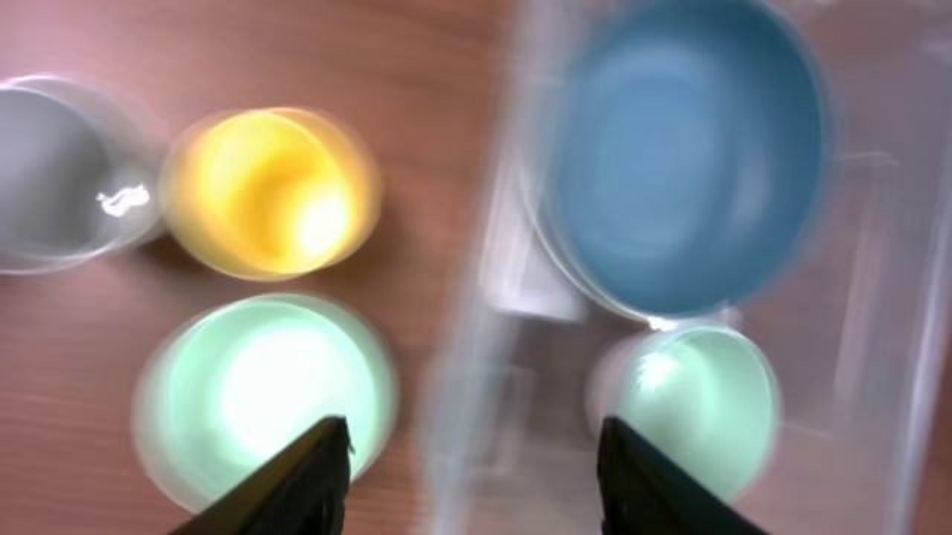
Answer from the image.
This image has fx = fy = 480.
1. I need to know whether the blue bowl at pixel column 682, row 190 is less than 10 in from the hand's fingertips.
no
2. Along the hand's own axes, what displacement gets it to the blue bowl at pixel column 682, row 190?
6.2 in to the right; 1.5 in down; 11.4 in forward
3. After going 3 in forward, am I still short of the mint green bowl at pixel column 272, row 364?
yes
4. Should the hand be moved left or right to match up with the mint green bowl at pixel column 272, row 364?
left
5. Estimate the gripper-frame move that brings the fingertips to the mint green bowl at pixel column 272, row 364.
5.0 in to the left; 4.5 in down; 6.8 in forward
